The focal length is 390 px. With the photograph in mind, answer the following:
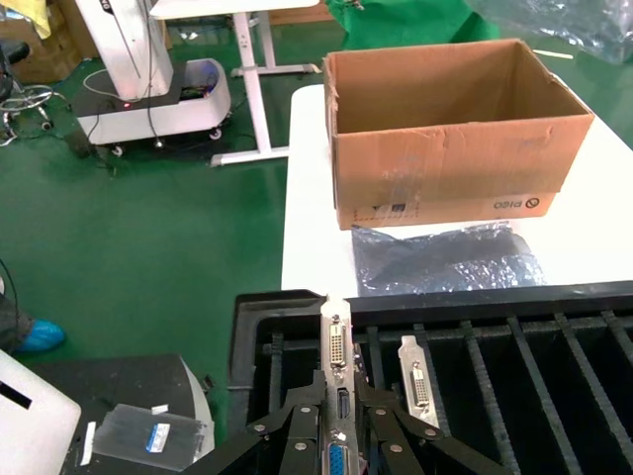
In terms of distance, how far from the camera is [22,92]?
2377 millimetres

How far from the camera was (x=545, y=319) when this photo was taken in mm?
325

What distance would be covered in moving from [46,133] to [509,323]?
8.702 feet

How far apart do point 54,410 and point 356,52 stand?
89.1 cm

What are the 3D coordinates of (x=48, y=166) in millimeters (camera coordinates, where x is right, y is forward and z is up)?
(-1404, 1996, 382)

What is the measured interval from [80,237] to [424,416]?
1741mm

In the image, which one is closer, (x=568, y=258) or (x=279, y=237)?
(x=568, y=258)

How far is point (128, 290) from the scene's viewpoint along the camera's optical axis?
1.417 m

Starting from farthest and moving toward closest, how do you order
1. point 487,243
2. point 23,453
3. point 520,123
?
point 23,453, point 487,243, point 520,123

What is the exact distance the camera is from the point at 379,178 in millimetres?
512

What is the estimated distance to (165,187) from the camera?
1.813 metres

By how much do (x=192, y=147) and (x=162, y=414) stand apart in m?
1.500

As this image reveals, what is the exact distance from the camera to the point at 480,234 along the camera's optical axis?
0.542m

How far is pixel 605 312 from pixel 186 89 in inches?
79.62

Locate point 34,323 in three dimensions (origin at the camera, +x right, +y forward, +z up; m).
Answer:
(-0.911, 1.227, -0.266)

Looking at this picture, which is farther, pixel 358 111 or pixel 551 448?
pixel 358 111

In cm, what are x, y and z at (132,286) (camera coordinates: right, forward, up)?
(-69.0, 142.7, -17.1)

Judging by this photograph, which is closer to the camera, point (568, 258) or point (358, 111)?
point (568, 258)

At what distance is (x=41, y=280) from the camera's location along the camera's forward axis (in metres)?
1.475

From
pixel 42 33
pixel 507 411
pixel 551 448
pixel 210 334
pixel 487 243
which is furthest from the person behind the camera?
pixel 42 33

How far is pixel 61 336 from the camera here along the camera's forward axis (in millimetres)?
1262

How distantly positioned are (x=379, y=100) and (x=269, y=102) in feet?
5.907

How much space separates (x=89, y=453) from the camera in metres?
0.801
